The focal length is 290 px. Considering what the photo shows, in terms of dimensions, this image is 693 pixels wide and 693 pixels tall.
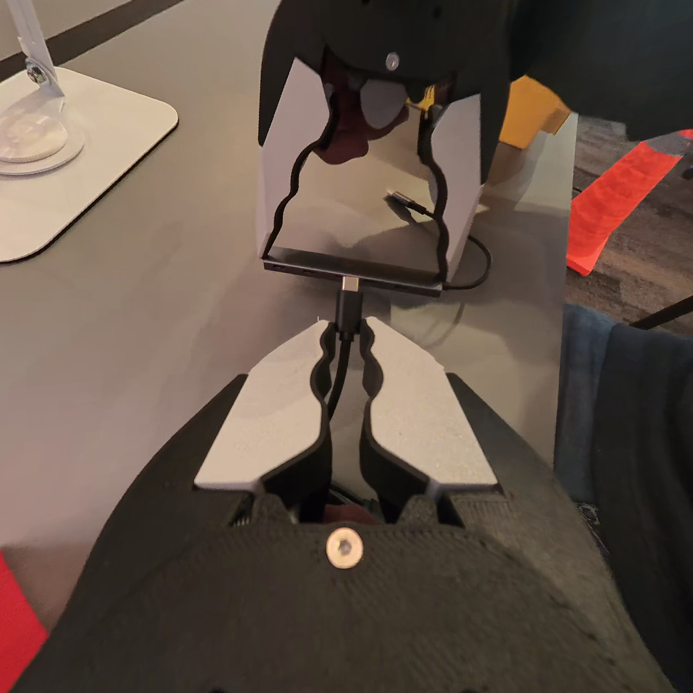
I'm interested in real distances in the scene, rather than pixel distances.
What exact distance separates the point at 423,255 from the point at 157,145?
0.279 metres

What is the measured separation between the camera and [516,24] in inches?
7.19

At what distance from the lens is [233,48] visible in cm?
37.1

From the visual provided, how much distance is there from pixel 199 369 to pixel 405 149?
318 mm

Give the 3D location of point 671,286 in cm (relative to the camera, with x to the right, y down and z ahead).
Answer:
(147.4, -27.1, 131.7)

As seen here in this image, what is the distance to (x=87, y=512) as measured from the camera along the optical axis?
0.524 feet

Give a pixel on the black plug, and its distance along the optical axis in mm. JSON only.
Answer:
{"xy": [350, 305], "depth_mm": 139}

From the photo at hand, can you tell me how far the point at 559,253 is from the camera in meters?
0.288

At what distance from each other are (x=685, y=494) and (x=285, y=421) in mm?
277

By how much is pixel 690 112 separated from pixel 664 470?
24.8cm

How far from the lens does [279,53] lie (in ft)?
0.435

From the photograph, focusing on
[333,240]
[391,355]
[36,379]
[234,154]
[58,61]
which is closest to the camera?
[391,355]

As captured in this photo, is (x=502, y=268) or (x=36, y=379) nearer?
(x=36, y=379)

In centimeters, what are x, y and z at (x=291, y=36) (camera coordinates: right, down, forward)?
(-2.5, -13.8, 13.0)

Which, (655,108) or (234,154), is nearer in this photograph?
(655,108)

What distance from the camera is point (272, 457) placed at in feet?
0.223

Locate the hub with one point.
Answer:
(352, 271)

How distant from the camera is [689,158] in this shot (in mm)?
1832

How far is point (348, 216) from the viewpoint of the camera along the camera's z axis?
0.902 ft
